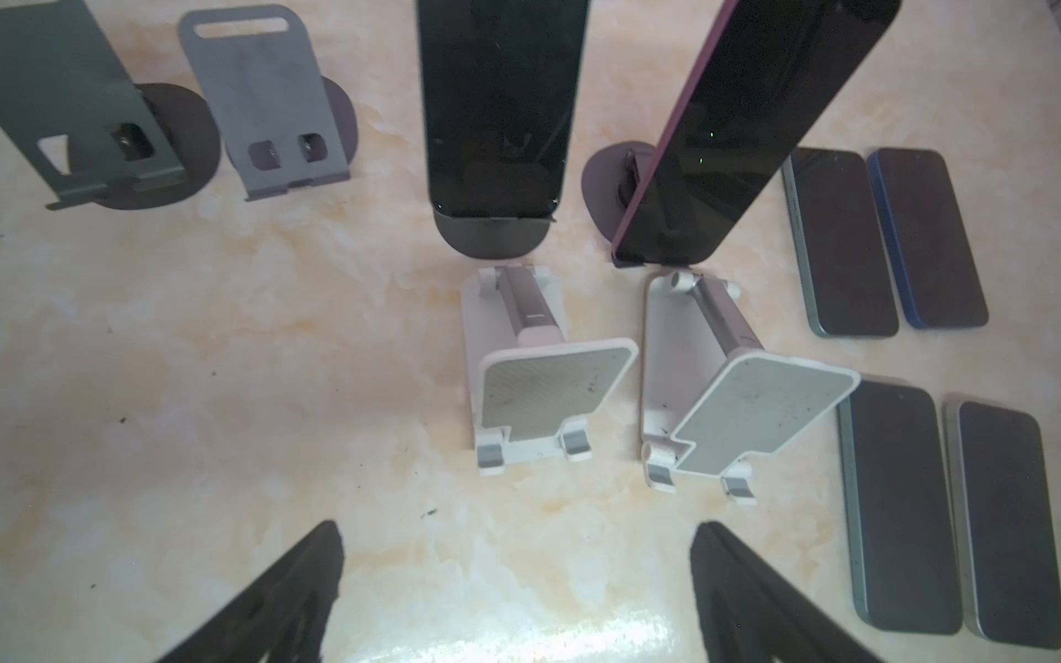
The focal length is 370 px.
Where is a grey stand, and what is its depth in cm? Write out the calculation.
Location: (484, 238)
Endpoints: (439, 233), (543, 240)
Size in the image = √((543 − 439)² + (240 − 233)²) = 104 px
Actual size ≈ 7.0 cm
Depth = focal length × actual size ÷ size in the image = 370 × 7.0 ÷ 104 = 24.9 cm
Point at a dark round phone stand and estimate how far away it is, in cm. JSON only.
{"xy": [605, 167], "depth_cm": 27.8}
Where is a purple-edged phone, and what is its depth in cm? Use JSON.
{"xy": [782, 53], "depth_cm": 15.4}
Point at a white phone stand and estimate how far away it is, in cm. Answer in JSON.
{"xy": [543, 380], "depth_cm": 15.1}
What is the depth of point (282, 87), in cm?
20.3
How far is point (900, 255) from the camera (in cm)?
29.4
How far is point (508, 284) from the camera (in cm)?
21.0
